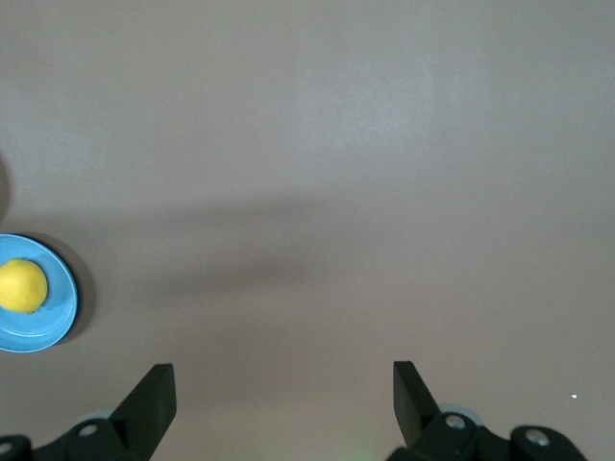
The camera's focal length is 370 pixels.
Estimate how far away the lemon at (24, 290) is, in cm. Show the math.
Real size ≈ 8.1 cm
Opposite edges: (24, 259), (24, 312)
Size in pixels = 312 - 259 = 53 px
Distance = focal length × real size / size in pixels = 370 × 8.1 / 53 = 56.5 cm
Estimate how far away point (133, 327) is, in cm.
61.2
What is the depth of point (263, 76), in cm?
53.0
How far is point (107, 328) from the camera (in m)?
0.61
